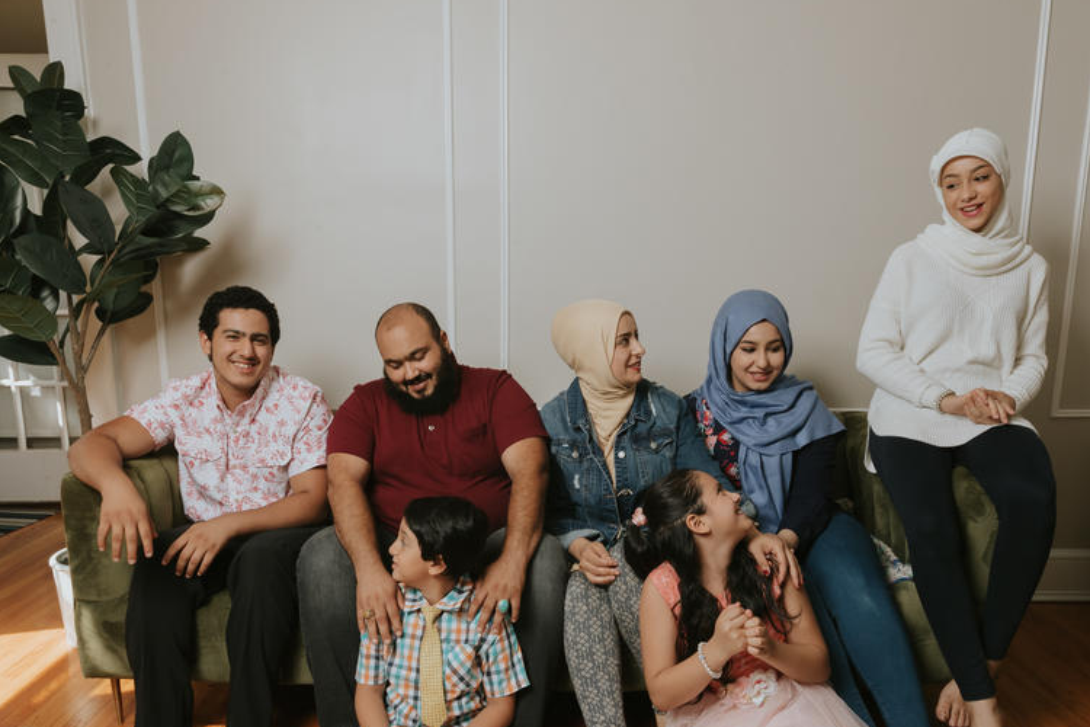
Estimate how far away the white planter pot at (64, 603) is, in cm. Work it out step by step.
Edges: (57, 551), (71, 648)
True size ≈ 29.5 cm
Apparent size = √((71 − 57)² + (648 − 551)²) = 98 px
Focal length ≈ 810 px
Distance from the camera = focal length × true size ÷ apparent size = 810 × 29.5 ÷ 98 = 243.8 cm
